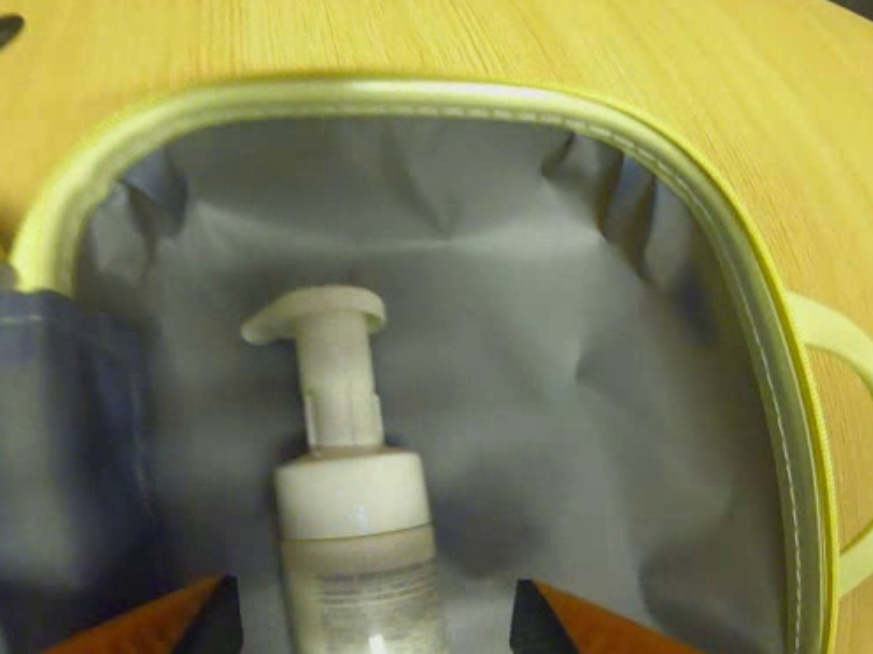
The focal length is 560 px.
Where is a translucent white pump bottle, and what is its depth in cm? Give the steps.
Location: (353, 489)
Opposite edges: (283, 557), (431, 532)
Span in the image = sqrt((431 - 283)^2 + (557 - 532)^2) = 150 px
True span: about 4.3 cm
Distance from the camera = focal length * true span / span in the image = 560 * 4.3 / 150 = 16.1 cm
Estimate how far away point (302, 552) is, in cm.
15.2
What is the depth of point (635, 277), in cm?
20.0
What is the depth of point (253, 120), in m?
0.170
